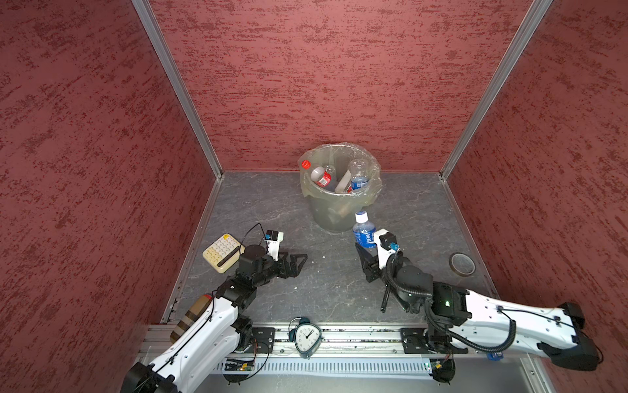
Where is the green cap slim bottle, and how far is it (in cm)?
(344, 180), 95.0 cm
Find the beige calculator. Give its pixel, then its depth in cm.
(222, 254), 92.4 cm
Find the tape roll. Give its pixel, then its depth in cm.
(461, 263), 93.1 cm
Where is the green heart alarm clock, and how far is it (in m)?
(306, 336), 0.730 m
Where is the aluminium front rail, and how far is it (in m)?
(341, 351), 0.744 m
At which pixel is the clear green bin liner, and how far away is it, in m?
(343, 171), 0.967 m
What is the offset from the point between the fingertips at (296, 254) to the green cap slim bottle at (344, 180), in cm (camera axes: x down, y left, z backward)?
-26.3, -17.7, -12.8
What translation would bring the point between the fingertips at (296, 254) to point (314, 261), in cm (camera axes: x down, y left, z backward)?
5.6, -5.8, -11.1
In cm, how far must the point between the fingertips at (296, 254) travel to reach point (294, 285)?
13.8
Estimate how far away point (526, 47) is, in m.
0.78
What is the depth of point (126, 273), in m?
0.69
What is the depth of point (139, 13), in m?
0.72
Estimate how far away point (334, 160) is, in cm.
97.9
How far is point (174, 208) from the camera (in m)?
0.92
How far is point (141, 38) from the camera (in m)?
0.74
